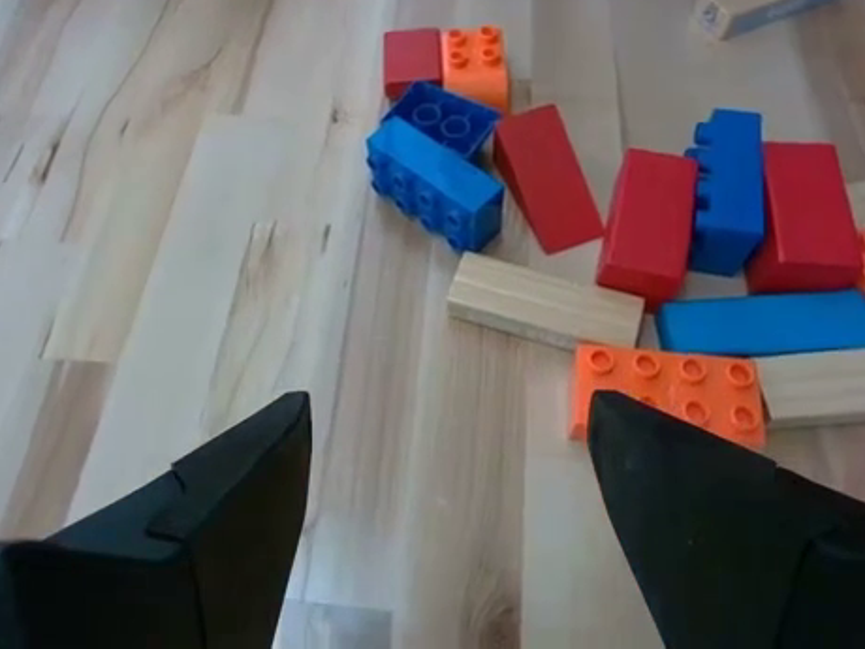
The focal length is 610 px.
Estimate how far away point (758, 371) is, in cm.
22.2
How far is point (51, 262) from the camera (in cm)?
29.6
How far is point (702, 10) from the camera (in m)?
0.329
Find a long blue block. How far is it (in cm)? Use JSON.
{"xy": [777, 322], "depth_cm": 23.0}
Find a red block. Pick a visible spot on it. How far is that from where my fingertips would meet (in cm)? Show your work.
Where the fingertips would meet: pixel (449, 422), depth ≈ 11.0 cm
Red block: pixel (531, 151), depth ≈ 27.5 cm
Ahead = object depth − fingertip depth = 27.5 − 11.0 = 16.5 cm
Right of the fingertips ≈ 5.2 cm
Down from the fingertips ≈ -9.3 cm
Straight-line distance = √(ahead² + right² + down²) = √(16.5² + 5.2² + (-9.3)²) = 19.6 cm
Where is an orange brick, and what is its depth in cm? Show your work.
Position in the image: (698, 386)
Opposite edges: (574, 391), (760, 401)
Span in pixels = √((760 − 574)² + (401 − 391)²) = 186 px
Actual span ≈ 6.4 cm
Depth = focal length × actual span / span in pixels = 610 × 6.4 / 186 = 21.0 cm
